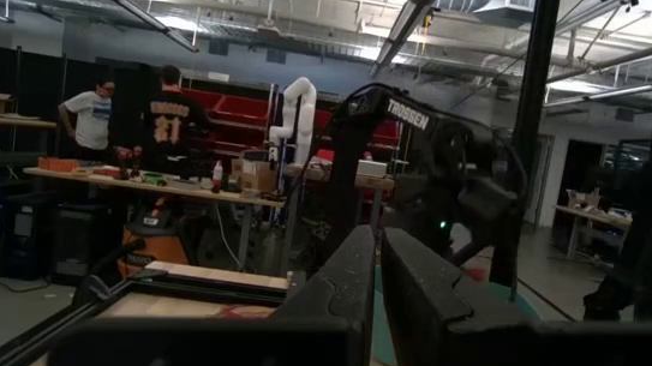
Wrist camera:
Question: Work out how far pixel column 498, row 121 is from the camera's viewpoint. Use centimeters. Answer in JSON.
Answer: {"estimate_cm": 490}

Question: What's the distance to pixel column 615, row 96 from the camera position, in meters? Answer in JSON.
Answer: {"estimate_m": 4.62}

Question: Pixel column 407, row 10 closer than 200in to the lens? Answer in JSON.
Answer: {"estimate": true}

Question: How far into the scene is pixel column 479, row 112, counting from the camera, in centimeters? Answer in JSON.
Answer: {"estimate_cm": 492}

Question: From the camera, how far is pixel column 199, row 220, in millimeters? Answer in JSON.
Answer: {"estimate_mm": 3198}

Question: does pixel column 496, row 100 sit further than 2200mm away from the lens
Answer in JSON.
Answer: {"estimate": true}

